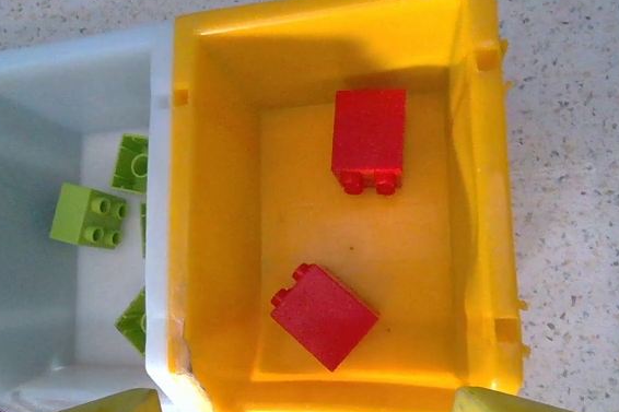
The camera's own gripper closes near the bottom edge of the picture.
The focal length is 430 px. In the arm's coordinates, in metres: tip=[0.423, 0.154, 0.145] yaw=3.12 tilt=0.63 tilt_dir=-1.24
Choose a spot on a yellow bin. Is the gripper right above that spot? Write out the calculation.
Yellow bin: pixel (261, 208)
Where the gripper would land: (365, 350)
Gap right in the picture ≈ -0.054 m
Gap up in the picture ≈ 0.076 m
Picture right, in the arm's axes = (cos(yaw), sin(yaw)) = (cos(3.12), sin(3.12)) = (-1.000, 0.022)
Picture up, in the arm's axes = (-sin(yaw), cos(yaw)) = (-0.022, -1.000)
Move = gap right · picture right + gap up · picture up = -0.054 · (-1.000, 0.022) + 0.076 · (-0.022, -1.000) = (0.052, -0.077) m
Goal = tip + move = (0.423, 0.154) + (0.052, -0.077) = (0.475, 0.077) m
Length of the move = √(0.052² + (-0.077)²) = 0.093 m
Lined up (within 0.02 m)? 0.093 ≥ 0.02, so no
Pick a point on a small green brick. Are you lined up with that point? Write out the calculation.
Small green brick: pixel (130, 324)
Where the gripper would land: (365, 350)
Gap right in the picture ≈ -0.120 m
Gap up in the picture ≈ 0.013 m
Picture right, in the arm's axes = (cos(yaw), sin(yaw)) = (cos(3.12), sin(3.12)) = (-1.000, 0.022)
Picture up, in the arm's axes = (-sin(yaw), cos(yaw)) = (-0.022, -1.000)
Move = gap right · picture right + gap up · picture up = -0.120 · (-1.000, 0.022) + 0.013 · (-0.022, -1.000) = (0.120, -0.016) m
Goal = tip + move = (0.423, 0.154) + (0.120, -0.016) = (0.543, 0.138) m
Length of the move = √(0.120² + (-0.016)²) = 0.121 m
Lined up (within 0.02 m)? 0.121 ≥ 0.02, so no
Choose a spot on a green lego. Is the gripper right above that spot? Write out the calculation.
Green lego: pixel (90, 214)
Where the gripper would land: (365, 350)
Gap right in the picture ≈ -0.146 m
Gap up in the picture ≈ 0.074 m
Picture right, in the arm's axes = (cos(yaw), sin(yaw)) = (cos(3.12), sin(3.12)) = (-1.000, 0.022)
Picture up, in the arm's axes = (-sin(yaw), cos(yaw)) = (-0.022, -1.000)
Move = gap right · picture right + gap up · picture up = -0.146 · (-1.000, 0.022) + 0.074 · (-0.022, -1.000) = (0.144, -0.077) m
Goal = tip + move = (0.423, 0.154) + (0.144, -0.077) = (0.567, 0.077) m
Length of the move = √(0.144² + (-0.077)²) = 0.163 m
Lined up (within 0.02 m)? 0.163 ≥ 0.02, so no
